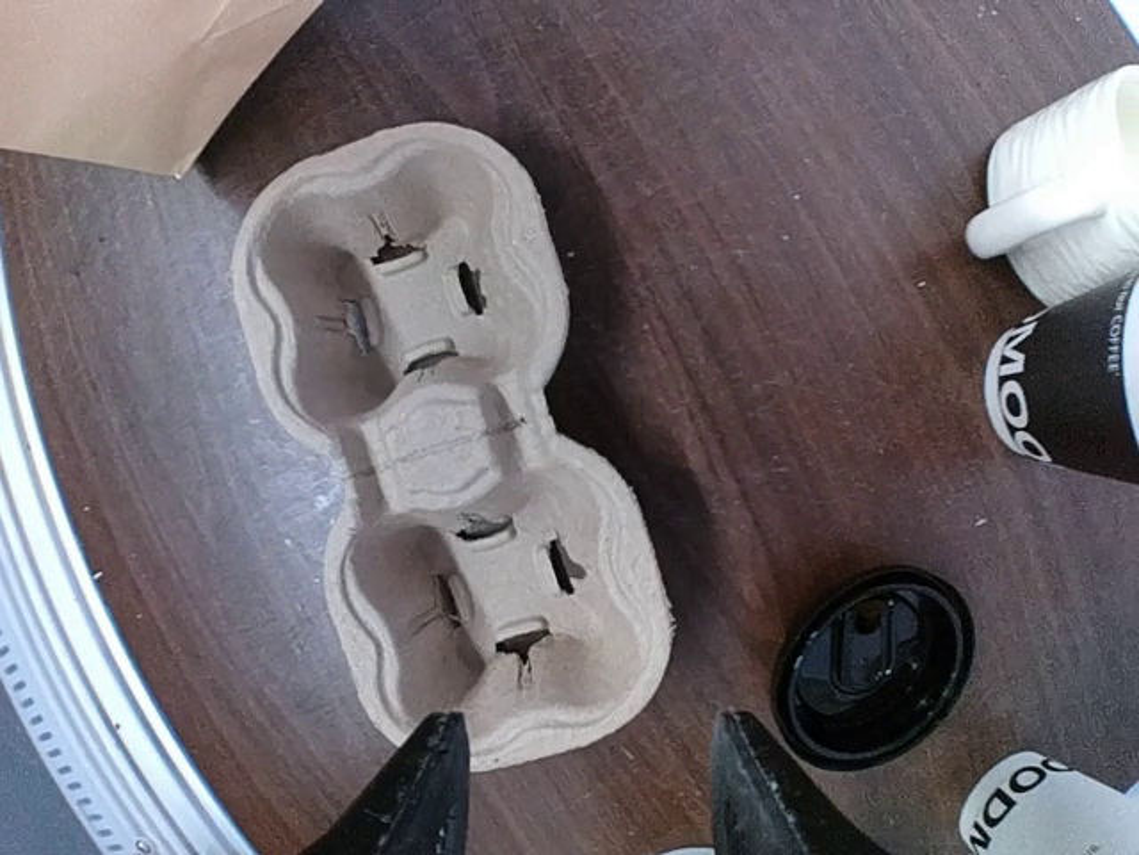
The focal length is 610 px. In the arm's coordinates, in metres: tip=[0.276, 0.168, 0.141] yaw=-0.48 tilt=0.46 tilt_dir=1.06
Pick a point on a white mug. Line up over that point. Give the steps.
White mug: pixel (1061, 214)
Spot straight below the gripper: (581, 592)
Error right in the image ~ 0.168 m
Error up in the image ~ 0.127 m
Image right, in the arm's axes = (cos(yaw), sin(yaw)) = (cos(-0.48), sin(-0.48)) = (0.887, -0.462)
Image up, in the arm's axes = (-sin(yaw), cos(yaw)) = (0.462, 0.887)
Move = error right * image right + error up * image up = 0.168 * (0.887, -0.462) + 0.127 * (0.462, 0.887) = (0.208, 0.035) m
Goal = tip + move = (0.276, 0.168) + (0.208, 0.035) = (0.484, 0.203) m
Length of the move = sqrt(0.208**2 + 0.035**2) = 0.211 m
Lined up before moving (within 0.02 m)? 0.211 >= 0.02, so no
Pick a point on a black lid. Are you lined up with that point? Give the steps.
Black lid: pixel (872, 672)
Spot straight below the gripper: (581, 592)
Error right in the image ~ 0.120 m
Error up in the image ~ -0.045 m
Image right, in the arm's axes = (cos(yaw), sin(yaw)) = (cos(-0.48), sin(-0.48)) = (0.887, -0.462)
Image up, in the arm's axes = (-sin(yaw), cos(yaw)) = (0.462, 0.887)
Move = error right * image right + error up * image up = 0.120 * (0.887, -0.462) + (-0.045) * (0.462, 0.887) = (0.086, -0.095) m
Goal = tip + move = (0.276, 0.168) + (0.086, -0.095) = (0.362, 0.073) m
Length of the move = sqrt(0.086**2 + (-0.095)**2) = 0.128 m
Lined up (within 0.02 m)? 0.128 >= 0.02, so no
